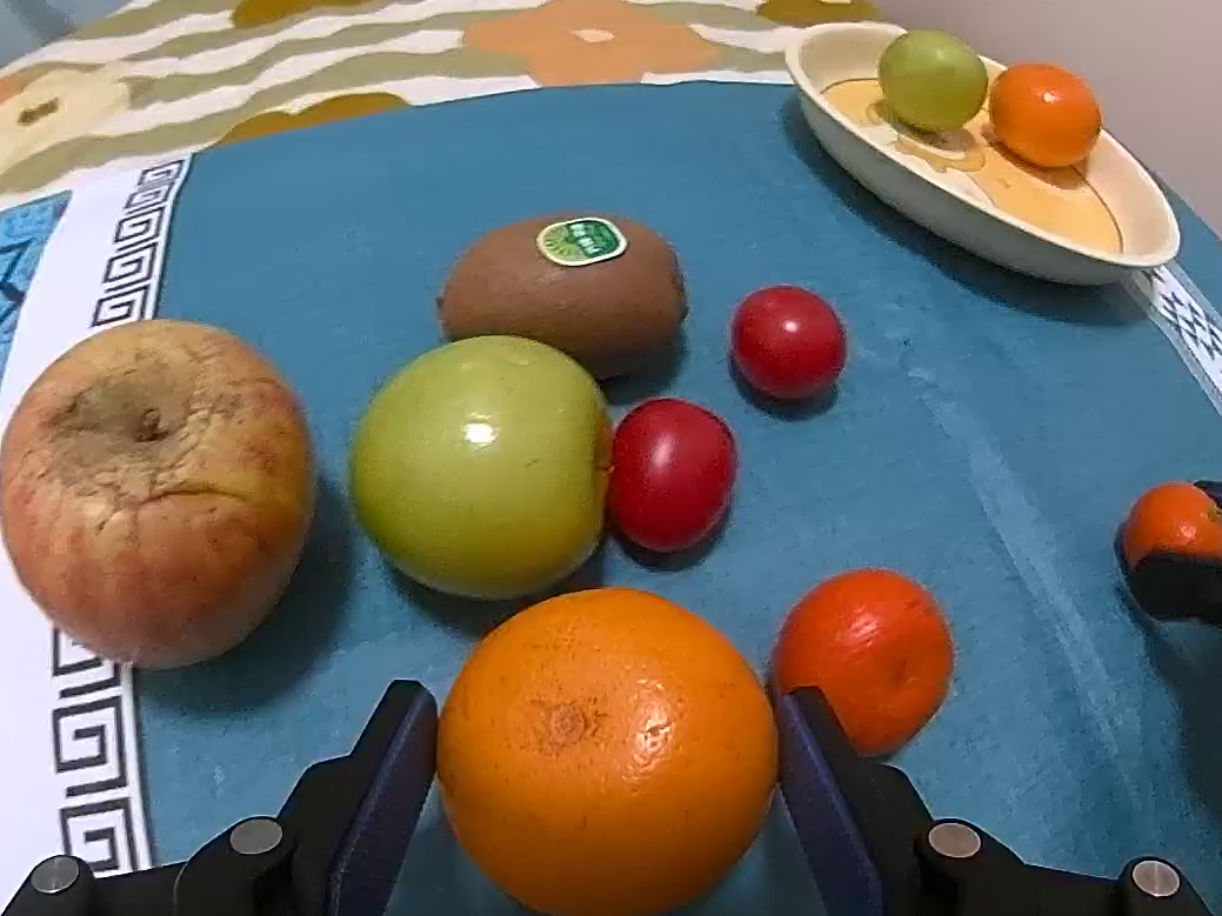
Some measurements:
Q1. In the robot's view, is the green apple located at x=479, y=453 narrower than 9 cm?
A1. yes

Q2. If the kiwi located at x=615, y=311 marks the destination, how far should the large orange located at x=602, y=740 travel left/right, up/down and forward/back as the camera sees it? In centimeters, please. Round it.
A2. right 0, then up 8, then forward 7

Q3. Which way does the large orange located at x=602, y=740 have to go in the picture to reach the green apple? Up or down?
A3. up

